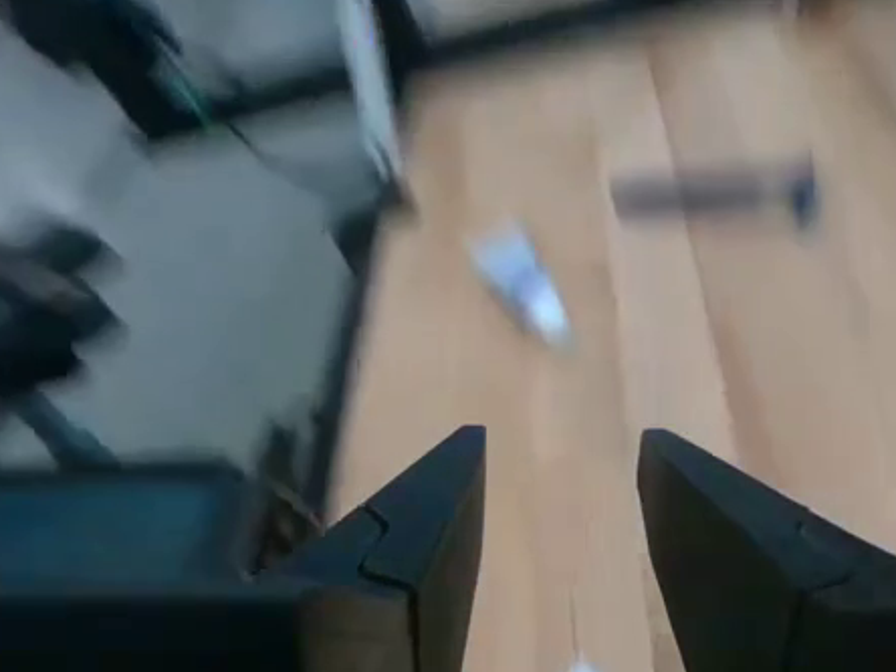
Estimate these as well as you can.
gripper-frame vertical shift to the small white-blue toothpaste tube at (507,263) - 3.5 cm down
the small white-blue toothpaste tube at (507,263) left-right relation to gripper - Left
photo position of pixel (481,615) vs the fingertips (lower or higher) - Lower
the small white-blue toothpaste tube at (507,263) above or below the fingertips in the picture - Above
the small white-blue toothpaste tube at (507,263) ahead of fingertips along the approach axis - 26.7 cm
